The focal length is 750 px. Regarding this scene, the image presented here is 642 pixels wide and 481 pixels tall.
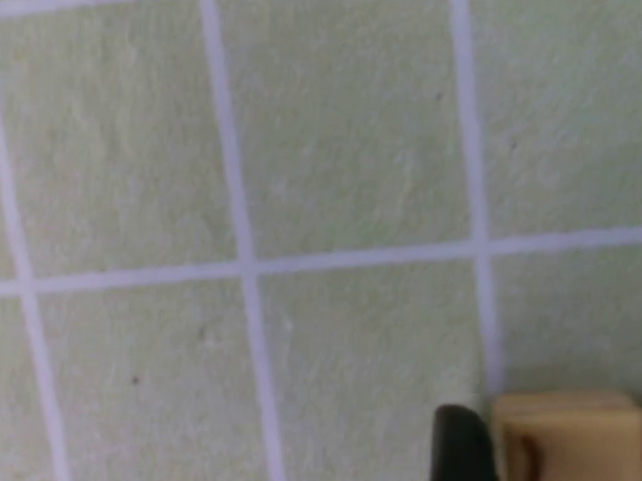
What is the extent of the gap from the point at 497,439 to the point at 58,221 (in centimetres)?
8.4

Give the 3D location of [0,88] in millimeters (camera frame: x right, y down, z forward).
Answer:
(-54, -26, 130)

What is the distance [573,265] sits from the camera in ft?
0.411

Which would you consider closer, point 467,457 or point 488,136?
point 467,457

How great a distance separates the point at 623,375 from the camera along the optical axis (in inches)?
5.03

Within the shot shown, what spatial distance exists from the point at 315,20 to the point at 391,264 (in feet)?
0.138

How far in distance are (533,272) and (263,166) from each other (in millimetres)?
49

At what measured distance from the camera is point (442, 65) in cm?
12.1

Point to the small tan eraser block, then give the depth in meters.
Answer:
(576, 466), 0.117 meters

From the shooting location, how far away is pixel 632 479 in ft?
0.383

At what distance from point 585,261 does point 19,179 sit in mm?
98

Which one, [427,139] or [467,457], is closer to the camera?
[467,457]

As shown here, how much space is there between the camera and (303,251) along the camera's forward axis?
13.0 cm

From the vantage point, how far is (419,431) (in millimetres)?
134

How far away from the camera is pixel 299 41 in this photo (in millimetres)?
123

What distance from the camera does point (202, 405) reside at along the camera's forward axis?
0.138 m

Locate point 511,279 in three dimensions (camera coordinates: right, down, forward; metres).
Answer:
(0.032, 0.007, 0.127)
